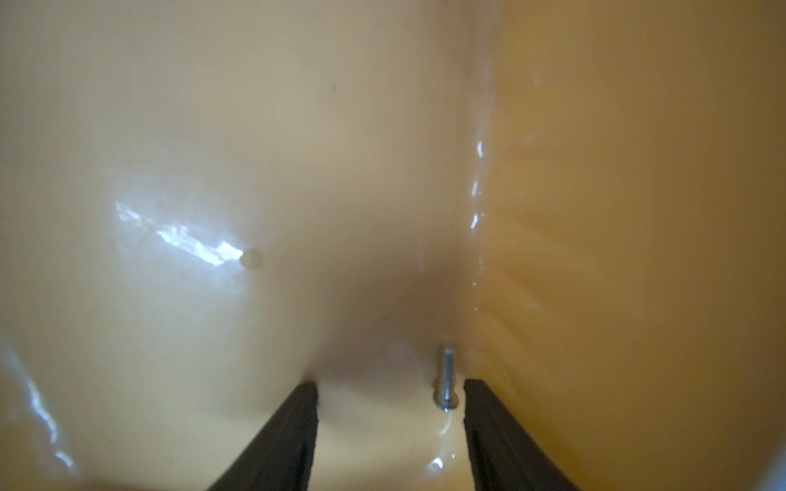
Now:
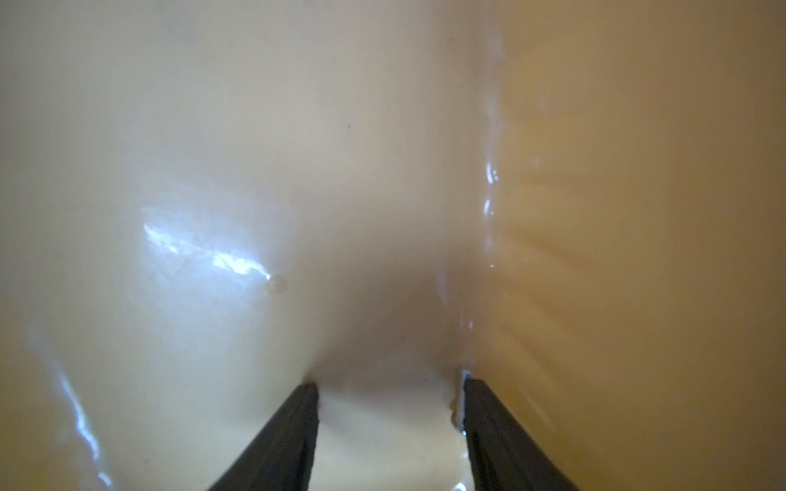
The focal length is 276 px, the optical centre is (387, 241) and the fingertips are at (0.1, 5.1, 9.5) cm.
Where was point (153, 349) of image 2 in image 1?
[114, 324]
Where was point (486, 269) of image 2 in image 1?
[472, 249]
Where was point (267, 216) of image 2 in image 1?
[241, 186]
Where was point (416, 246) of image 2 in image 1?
[400, 224]
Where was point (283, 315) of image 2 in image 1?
[259, 292]
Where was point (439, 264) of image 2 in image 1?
[423, 242]
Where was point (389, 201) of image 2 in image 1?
[373, 176]
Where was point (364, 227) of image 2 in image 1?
[346, 202]
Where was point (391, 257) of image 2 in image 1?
[374, 235]
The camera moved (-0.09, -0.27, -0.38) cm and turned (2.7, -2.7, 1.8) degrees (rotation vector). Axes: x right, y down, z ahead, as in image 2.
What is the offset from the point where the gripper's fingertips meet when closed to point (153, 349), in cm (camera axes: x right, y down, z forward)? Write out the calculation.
Same point in image 1: (114, 324)
Lens distortion: small
With the camera's turn undone = (114, 324) rotated by (-2.7, 2.7, -1.8) degrees = (137, 343)
Shift in x = 137 - 153 = -16 px
Pixels from centre = 137 - 387 = -250 px
Depth = (focal length * move right - pixels from centre * move ahead) / shift = (276 * (-0.09) - (-250) * (-0.38)) / (-16) = (-24.84 - 95) / (-16) = -119.84 / (-16) = 7.5 cm
Right of the camera: about -6.4 cm
Down from the camera: about 2.7 cm
Offset = (right, down, depth) - fingertips = (-6.4, 2.7, 7.5) - (0.1, 5.1, 9.5) = (-6.5, -2.4, -2.0) cm
Between the fingers? no
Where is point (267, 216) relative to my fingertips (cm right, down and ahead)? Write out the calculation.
Same point in image 1: (241, 186)
Lens distortion: small, but non-square pixels can throw off triangulation
Depth by eye: about 7.7 cm
Right of the camera = (x - centre x) * depth / focal length = (267 - 387) * 7.7 / 276 = -3.3 cm
Down from the camera = (y - centre y) * depth / focal length = (216 - 241) * 7.7 / 276 = -0.7 cm
Offset = (right, down, depth) - fingertips = (-3.3, -0.7, 7.7) - (0.1, 5.1, 9.5) = (-3.4, -5.8, -1.8) cm
Between the fingers? no
